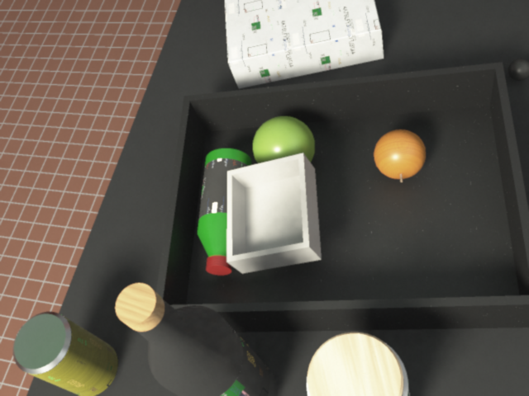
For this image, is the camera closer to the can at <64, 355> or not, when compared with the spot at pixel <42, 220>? yes
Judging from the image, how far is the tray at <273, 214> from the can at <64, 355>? around 0.272 m
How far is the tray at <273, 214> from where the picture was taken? around 0.717 m
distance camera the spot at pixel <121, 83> around 2.054 m
